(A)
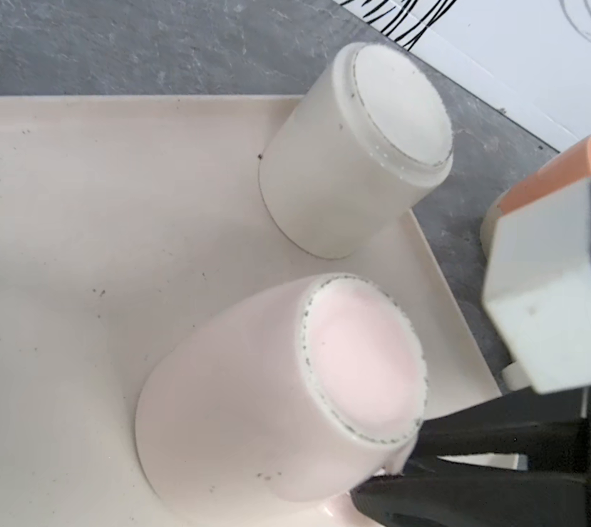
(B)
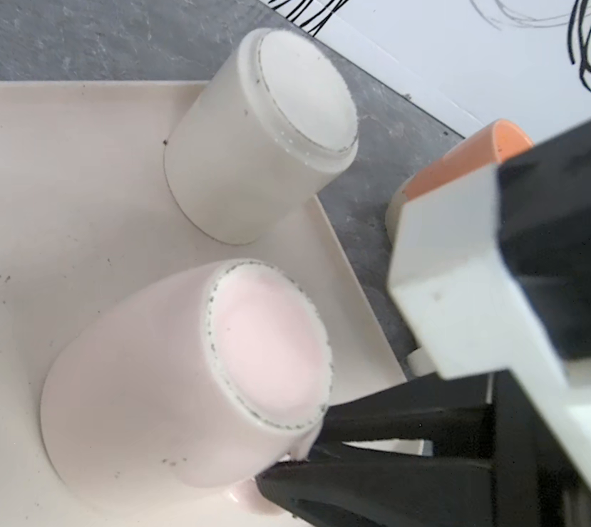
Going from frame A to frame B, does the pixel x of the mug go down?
Yes
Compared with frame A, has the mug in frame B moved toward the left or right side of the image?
Left
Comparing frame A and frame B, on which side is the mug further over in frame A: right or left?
Right
